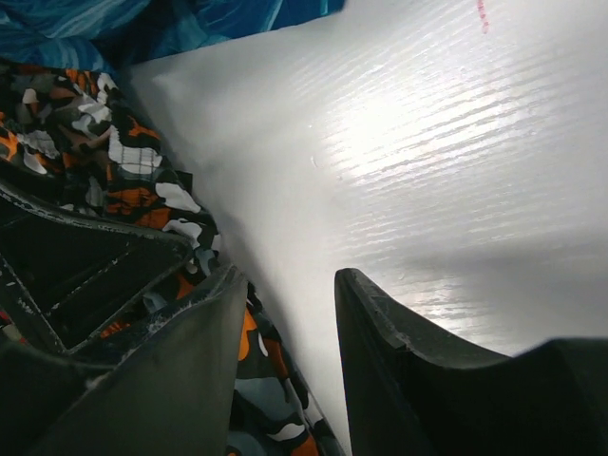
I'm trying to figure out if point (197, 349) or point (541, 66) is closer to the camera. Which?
point (197, 349)

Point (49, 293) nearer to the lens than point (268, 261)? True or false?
true

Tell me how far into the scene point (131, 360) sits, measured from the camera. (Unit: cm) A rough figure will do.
6

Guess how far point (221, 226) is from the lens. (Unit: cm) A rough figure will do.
25

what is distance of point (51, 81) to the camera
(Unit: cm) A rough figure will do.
26

